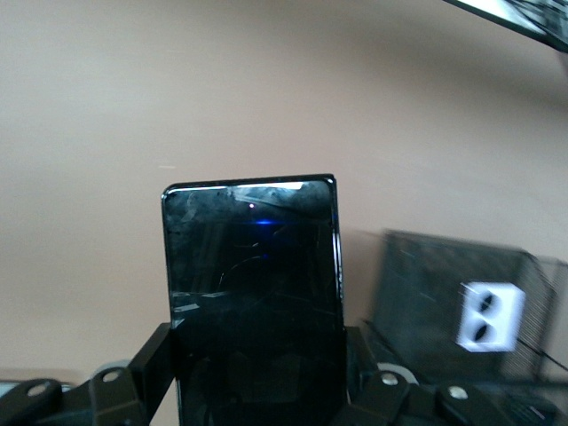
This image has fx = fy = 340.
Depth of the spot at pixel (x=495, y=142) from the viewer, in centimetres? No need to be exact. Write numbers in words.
fifty centimetres

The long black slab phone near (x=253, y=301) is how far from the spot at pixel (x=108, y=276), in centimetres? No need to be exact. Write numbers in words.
thirty-six centimetres

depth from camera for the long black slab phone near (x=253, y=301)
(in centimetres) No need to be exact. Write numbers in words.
fourteen centimetres

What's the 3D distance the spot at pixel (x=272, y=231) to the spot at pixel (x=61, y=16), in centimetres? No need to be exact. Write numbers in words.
forty-one centimetres

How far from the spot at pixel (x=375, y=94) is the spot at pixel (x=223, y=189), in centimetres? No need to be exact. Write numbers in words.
thirty-eight centimetres

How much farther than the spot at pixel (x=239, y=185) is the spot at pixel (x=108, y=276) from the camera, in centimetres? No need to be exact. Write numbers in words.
twenty-nine centimetres

